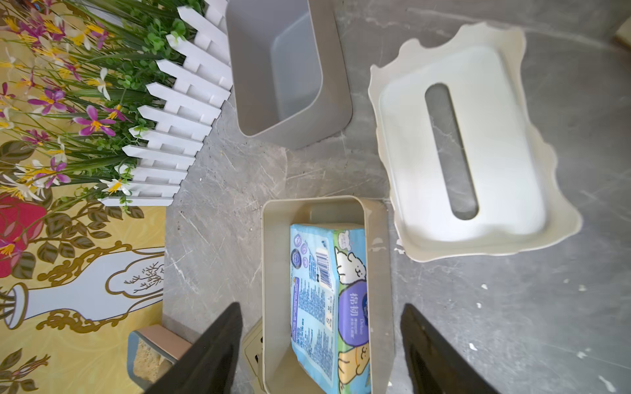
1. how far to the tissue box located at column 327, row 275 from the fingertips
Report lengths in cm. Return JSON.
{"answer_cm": 11.3}
